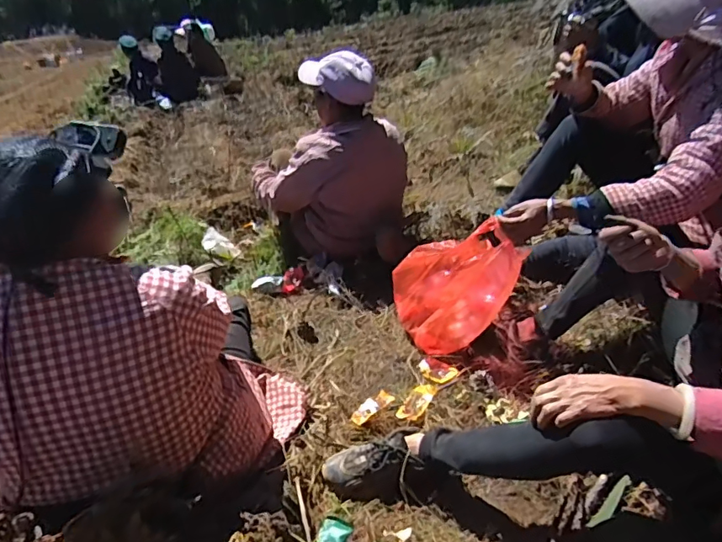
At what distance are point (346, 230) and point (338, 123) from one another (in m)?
0.335

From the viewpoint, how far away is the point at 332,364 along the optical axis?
1.347 meters

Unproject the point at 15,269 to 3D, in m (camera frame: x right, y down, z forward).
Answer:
(-0.456, -0.002, 0.663)

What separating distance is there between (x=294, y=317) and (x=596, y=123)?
3.474ft

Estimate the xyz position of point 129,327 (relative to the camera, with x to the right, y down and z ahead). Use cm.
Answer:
(-33.1, 8.1, 71.7)

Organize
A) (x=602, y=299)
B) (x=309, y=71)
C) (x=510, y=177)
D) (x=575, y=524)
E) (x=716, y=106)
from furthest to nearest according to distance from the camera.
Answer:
1. (x=510, y=177)
2. (x=309, y=71)
3. (x=602, y=299)
4. (x=716, y=106)
5. (x=575, y=524)

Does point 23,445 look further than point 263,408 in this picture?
No

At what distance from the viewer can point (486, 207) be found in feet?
6.732

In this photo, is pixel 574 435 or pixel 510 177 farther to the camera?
pixel 510 177

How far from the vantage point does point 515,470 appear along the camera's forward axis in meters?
0.819

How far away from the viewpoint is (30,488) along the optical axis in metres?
0.738

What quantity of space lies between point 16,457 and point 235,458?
0.346m

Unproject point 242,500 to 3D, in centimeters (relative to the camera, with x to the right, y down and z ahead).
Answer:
(-20.0, 38.8, 85.1)

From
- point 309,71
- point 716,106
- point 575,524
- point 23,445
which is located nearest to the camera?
point 23,445

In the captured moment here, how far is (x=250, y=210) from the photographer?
8.420 ft

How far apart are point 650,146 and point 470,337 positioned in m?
0.749

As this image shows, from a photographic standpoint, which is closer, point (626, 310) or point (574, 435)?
point (574, 435)

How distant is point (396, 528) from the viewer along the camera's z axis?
2.961 feet

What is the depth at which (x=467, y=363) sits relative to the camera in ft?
4.276

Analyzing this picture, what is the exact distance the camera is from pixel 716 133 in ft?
3.422

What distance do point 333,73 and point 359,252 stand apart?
551 millimetres

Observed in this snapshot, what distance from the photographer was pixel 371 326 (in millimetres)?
1487

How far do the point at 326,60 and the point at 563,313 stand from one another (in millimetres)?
1032
